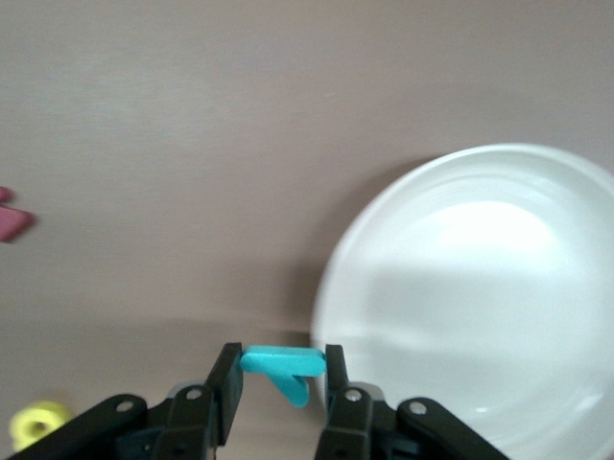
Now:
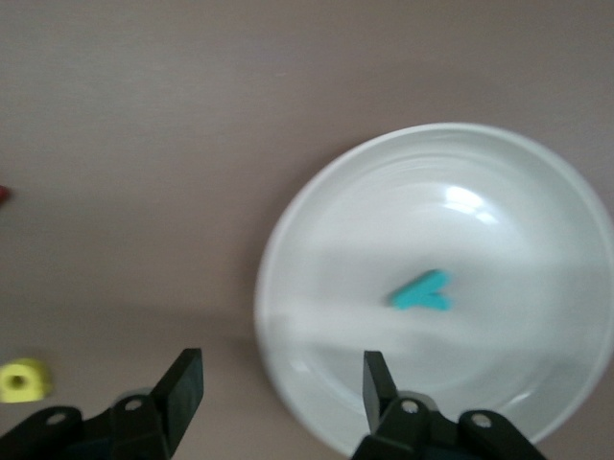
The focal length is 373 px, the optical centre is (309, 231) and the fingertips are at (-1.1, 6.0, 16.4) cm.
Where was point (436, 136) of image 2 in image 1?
[490, 157]
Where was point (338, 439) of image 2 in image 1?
out of view
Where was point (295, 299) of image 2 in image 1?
[351, 319]
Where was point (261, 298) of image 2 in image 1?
[321, 319]
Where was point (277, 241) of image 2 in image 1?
[340, 258]
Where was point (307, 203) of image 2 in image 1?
[370, 222]
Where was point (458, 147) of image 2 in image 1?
[508, 167]
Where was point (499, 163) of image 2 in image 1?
[549, 183]
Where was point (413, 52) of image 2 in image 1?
[461, 73]
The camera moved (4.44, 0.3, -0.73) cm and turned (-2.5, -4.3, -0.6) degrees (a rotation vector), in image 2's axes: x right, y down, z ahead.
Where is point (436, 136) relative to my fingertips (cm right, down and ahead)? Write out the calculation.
Match in image 1: (490, 157)
Lens distortion: small
With the camera's turn undone = (490, 157) rotated by (2.5, 4.3, 0.6) degrees = (529, 139)
Shift in x = 529 − 436 = 93 px
Pixels from centre = 529 − 309 = 220 px
Depth = (focal length × move right − pixels from centre × move ahead) ÷ shift = (373 × 4.44 − 220 × (-0.73)) ÷ 93 = (1656.12 − (-160.6)) ÷ 93 = 1816.72 ÷ 93 = 19.5 cm
Right of the camera = (x − centre x) × depth ÷ focal length = (436 − 309) × 19.5 ÷ 373 = 6.6 cm
Down from the camera = (y − centre y) × depth ÷ focal length = (136 − 231) × 19.5 ÷ 373 = -5.0 cm
Offset = (right, down, depth) − fingertips = (6.6, -5.0, 19.5) − (-1.1, 6.0, 16.4) = (7.7, -11.0, 3.1) cm
Would the fingertips close on that exact spot? no
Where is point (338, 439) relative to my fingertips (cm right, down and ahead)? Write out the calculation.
Match in image 1: out of view, so can't triangulate
Depth by eye ≈ 21.5 cm
Right of the camera = (x − centre x) × depth ÷ focal length = (338 − 309) × 21.5 ÷ 373 = 1.7 cm
Down from the camera = (y − centre y) × depth ÷ focal length = (439 − 231) × 21.5 ÷ 373 = 12.0 cm
Offset = (right, down, depth) − fingertips = (1.7, 12.0, 21.5) − (-1.1, 6.0, 16.4) = (2.8, 6.0, 5.1) cm
Would the fingertips close on that exact spot? no
